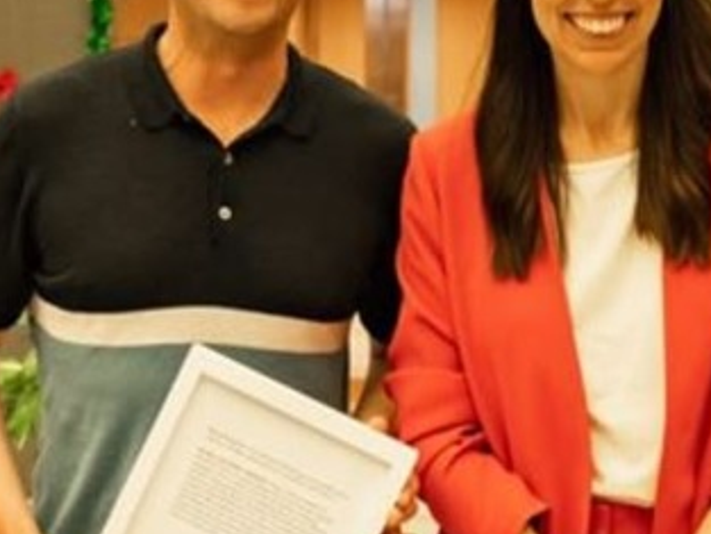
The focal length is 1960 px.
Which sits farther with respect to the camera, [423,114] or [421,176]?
[423,114]

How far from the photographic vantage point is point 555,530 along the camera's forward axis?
2.02 m

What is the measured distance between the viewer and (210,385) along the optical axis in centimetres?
203

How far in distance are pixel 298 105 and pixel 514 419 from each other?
0.44m

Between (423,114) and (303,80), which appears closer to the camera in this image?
(303,80)

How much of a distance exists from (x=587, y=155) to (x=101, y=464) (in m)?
0.62

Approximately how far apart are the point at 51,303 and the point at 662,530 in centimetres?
71

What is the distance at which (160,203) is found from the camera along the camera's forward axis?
2.12 m

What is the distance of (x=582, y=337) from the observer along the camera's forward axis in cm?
203

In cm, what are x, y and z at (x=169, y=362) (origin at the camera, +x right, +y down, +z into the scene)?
(-20, 10, 212)

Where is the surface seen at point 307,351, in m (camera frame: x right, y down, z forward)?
(-0.05, 0.09, 2.16)

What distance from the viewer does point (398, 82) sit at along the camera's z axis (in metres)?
9.11

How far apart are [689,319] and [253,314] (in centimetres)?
47

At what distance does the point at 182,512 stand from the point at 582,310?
464 mm

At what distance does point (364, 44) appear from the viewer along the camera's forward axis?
9026 mm

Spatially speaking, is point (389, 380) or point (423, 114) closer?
point (389, 380)

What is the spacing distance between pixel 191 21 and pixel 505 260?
0.44 metres

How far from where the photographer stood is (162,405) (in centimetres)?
210

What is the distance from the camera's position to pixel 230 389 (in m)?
2.02

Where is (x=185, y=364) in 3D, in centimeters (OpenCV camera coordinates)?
(-18, 10, 204)

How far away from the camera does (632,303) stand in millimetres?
2028
